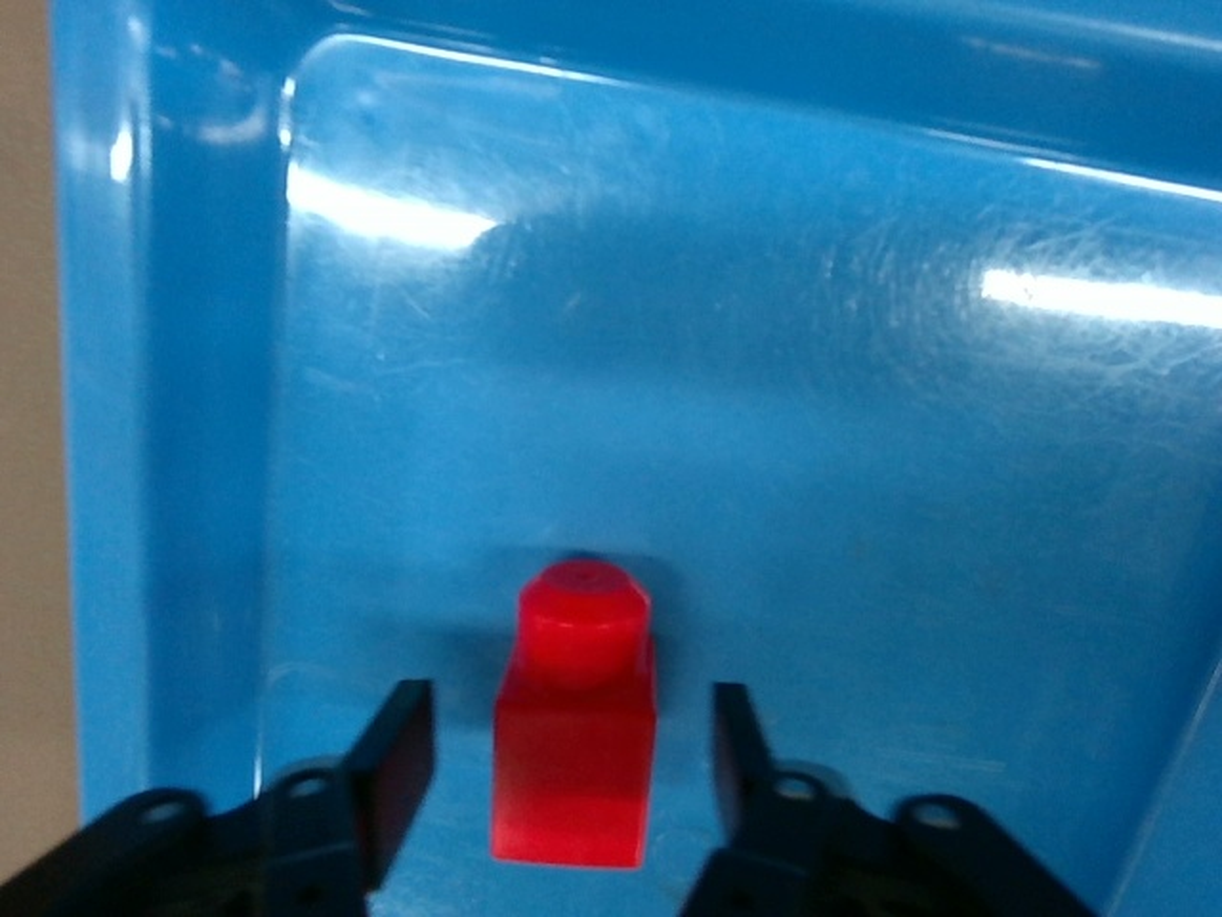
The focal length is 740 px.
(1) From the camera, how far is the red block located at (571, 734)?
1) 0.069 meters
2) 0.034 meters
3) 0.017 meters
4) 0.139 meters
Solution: 4
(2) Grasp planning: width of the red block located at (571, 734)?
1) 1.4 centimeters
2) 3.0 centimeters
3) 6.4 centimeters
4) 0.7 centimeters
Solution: 2
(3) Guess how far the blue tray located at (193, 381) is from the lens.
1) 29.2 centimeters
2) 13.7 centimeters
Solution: 2
